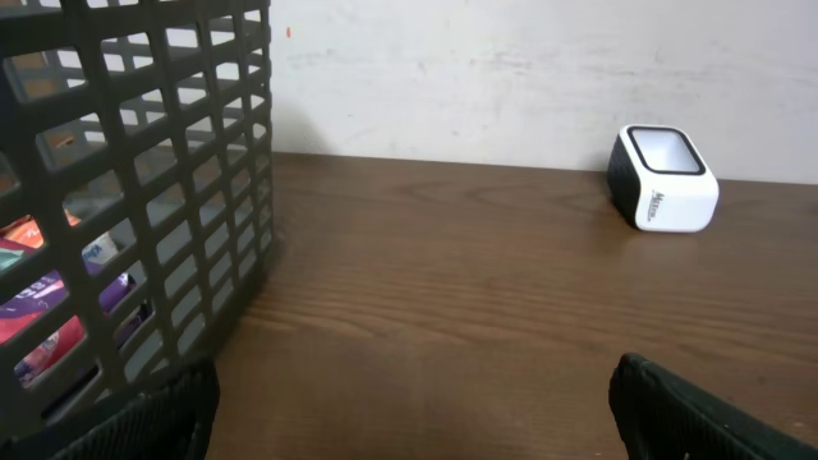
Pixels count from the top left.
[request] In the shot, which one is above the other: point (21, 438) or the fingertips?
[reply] the fingertips
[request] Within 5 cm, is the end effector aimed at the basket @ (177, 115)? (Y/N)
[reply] N
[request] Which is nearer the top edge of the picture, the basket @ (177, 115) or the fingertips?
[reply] the basket @ (177, 115)
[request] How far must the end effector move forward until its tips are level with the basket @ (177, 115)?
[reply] 0.128 m
